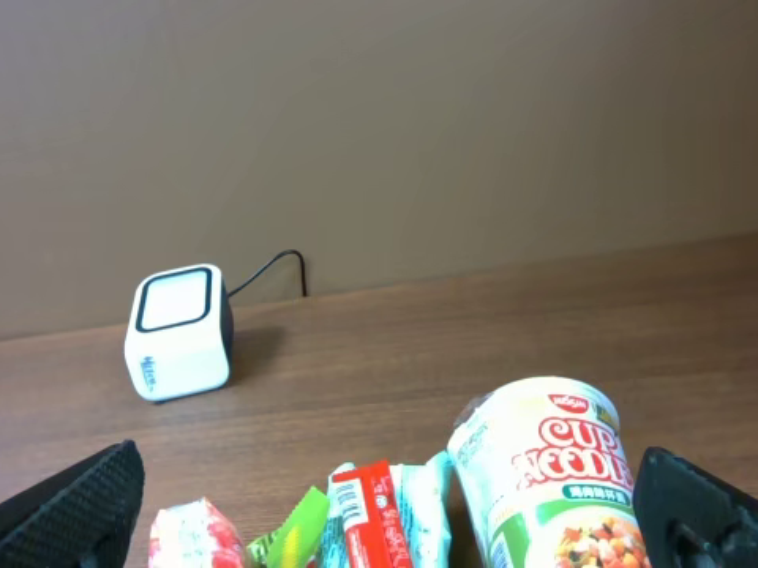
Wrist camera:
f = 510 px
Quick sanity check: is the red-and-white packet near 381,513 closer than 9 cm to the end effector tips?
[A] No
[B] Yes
A
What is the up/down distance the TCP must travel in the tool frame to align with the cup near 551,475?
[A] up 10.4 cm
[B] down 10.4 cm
B
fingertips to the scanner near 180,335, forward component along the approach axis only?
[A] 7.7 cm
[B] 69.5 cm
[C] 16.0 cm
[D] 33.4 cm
D
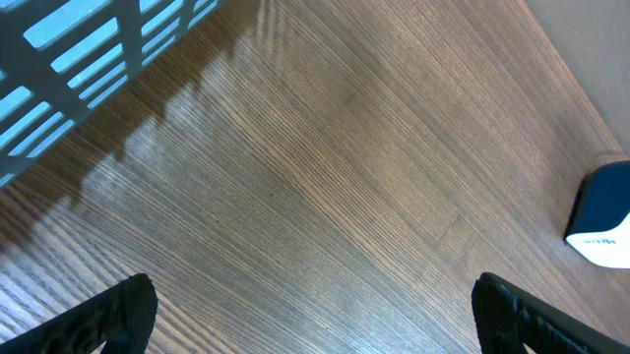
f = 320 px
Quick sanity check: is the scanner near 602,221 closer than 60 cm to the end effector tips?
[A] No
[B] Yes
B
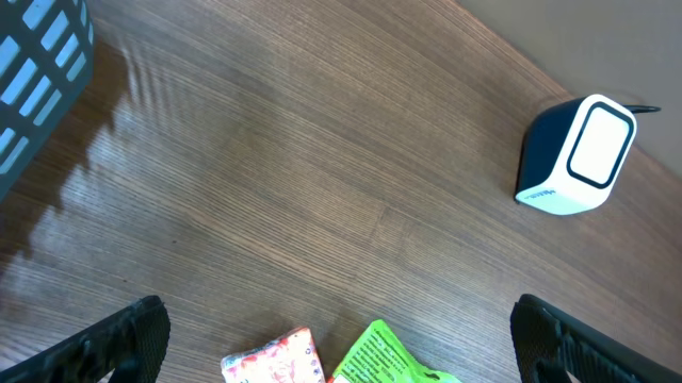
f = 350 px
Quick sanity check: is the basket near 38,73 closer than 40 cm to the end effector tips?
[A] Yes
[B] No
A
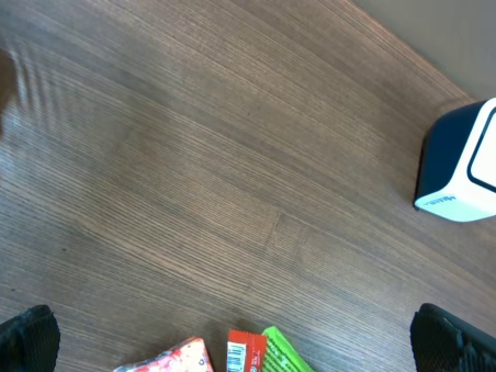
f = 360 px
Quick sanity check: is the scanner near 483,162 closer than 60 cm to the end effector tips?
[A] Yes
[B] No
A
